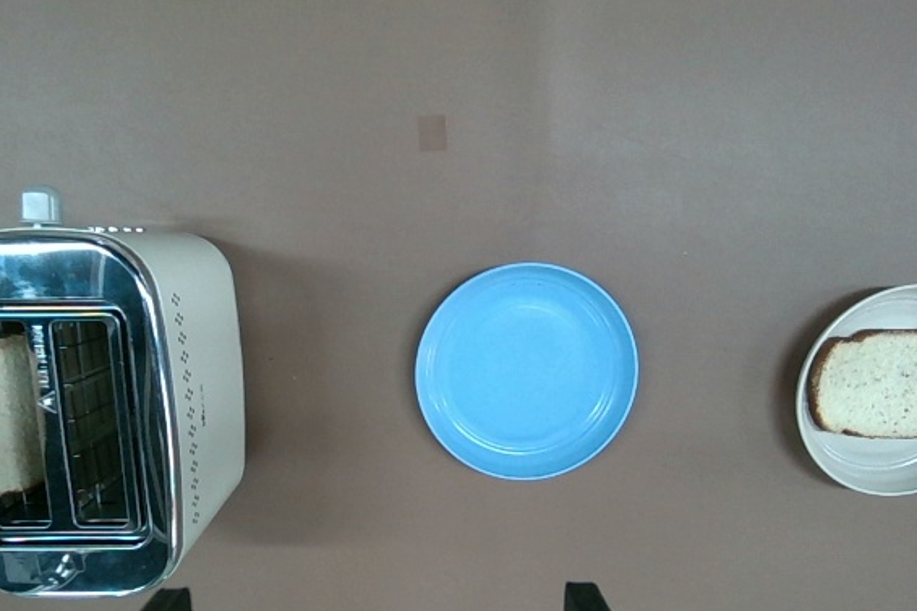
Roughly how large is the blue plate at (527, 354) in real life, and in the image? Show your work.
Actual span ≈ 19.8 cm
Opposite edges: (417, 371), (637, 371)
Span in pixels = 637 - 417 = 220 px
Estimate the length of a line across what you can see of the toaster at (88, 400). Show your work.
Actual span ≈ 24.6 cm
Opposite edges: (69, 227), (110, 594)
Span in pixels = √((110 - 69)² + (594 - 227)²) = 369 px
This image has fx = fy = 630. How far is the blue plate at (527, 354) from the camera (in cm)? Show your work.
Distance from the camera = focal length · actual span / span in pixels = 630 · 19.8 / 220 = 56.7 cm
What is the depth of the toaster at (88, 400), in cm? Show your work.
Distance from the camera = focal length · actual span / span in pixels = 630 · 24.6 / 369 = 42.0 cm
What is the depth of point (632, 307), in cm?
57.1
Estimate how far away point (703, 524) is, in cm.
61.3
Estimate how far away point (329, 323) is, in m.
0.573
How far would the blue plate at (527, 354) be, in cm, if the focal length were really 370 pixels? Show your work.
Distance from the camera = focal length · actual span / span in pixels = 370 · 19.8 / 220 = 33.3 cm
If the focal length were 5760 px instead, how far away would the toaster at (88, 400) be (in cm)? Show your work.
Distance from the camera = focal length · actual span / span in pixels = 5760 · 24.6 / 369 = 384.0 cm
